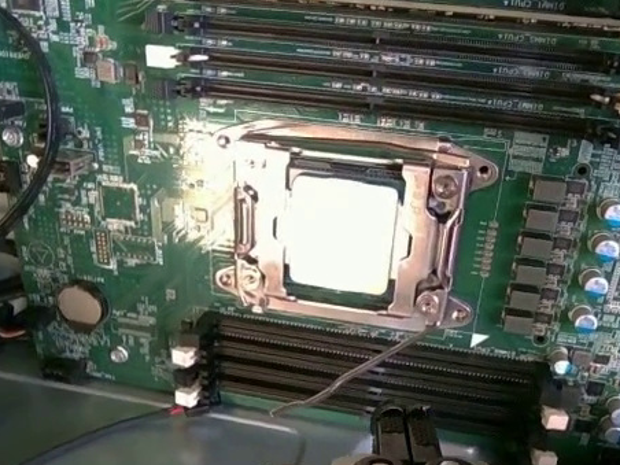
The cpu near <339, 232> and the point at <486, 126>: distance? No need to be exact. About 6 centimetres.
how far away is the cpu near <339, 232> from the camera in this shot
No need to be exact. About 20 centimetres.
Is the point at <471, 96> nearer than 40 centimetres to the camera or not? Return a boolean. True
